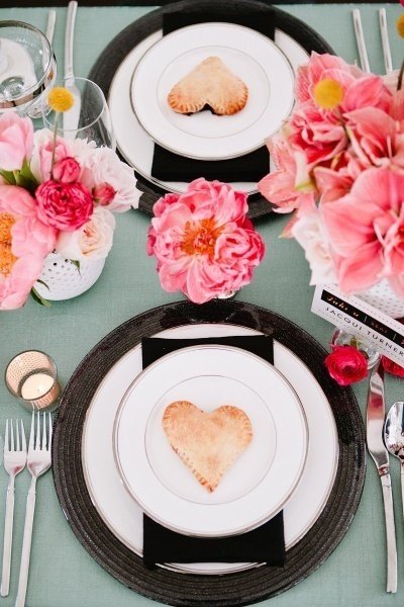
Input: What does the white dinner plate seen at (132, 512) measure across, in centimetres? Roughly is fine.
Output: Around 27 centimetres.
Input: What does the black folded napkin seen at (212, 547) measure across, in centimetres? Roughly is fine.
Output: Around 14 centimetres.
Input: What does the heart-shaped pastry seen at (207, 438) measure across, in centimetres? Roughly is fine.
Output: Around 9 centimetres.
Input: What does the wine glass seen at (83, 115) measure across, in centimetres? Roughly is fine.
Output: Around 7 centimetres.
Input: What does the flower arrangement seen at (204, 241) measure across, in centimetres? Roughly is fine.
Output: Around 12 centimetres.
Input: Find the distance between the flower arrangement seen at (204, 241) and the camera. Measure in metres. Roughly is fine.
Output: Around 1.03 metres.
